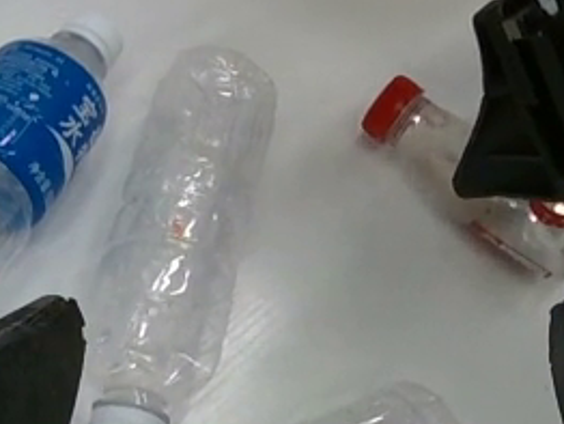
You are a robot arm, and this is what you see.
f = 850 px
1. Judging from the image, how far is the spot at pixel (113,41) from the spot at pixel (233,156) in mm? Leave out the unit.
90
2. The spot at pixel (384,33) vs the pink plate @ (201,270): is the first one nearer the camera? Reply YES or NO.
Not in this picture
